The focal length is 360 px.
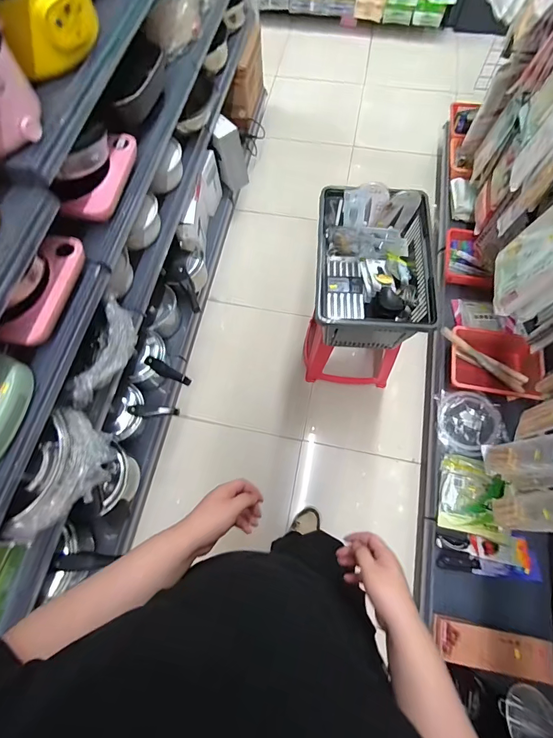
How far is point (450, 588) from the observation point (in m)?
1.199

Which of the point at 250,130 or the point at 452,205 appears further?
the point at 250,130

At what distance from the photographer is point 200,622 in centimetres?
46.8

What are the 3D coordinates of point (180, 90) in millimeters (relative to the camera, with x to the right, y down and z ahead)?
(-343, -994, 1269)

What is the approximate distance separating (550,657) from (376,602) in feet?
3.463

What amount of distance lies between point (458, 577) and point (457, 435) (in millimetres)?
486

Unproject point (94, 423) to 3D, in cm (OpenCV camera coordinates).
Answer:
(-55.4, 16.7, 108.4)

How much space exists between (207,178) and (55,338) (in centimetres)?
114.2

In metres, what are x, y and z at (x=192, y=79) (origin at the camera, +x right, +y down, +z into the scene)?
(-0.317, -1.087, 1.333)

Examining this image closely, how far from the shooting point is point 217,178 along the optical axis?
1740mm

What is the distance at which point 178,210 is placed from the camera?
1.410 m

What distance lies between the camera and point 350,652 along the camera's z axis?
0.770 meters

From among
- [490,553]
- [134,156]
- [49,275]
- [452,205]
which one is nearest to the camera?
[49,275]

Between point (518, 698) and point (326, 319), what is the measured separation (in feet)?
3.500

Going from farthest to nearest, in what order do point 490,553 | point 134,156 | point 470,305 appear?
point 470,305 → point 490,553 → point 134,156

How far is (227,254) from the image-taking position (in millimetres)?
1951

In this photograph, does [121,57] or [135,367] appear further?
[135,367]

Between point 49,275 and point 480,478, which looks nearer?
point 49,275

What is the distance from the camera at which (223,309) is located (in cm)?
193.9

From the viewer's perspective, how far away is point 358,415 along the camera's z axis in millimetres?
1762

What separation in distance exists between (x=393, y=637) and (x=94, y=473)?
33.40 inches

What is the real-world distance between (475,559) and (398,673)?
987mm

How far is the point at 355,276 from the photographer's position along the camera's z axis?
1094mm
